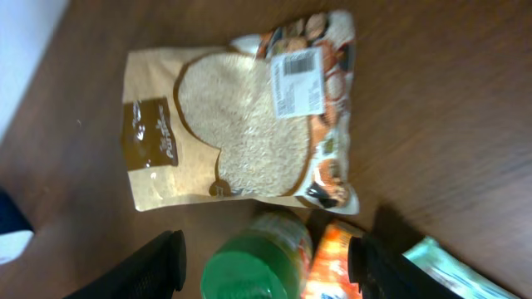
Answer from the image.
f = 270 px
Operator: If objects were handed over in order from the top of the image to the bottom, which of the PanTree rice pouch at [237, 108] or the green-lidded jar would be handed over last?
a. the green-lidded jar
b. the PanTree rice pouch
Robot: a
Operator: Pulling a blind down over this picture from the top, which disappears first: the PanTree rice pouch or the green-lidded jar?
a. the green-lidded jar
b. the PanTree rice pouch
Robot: b
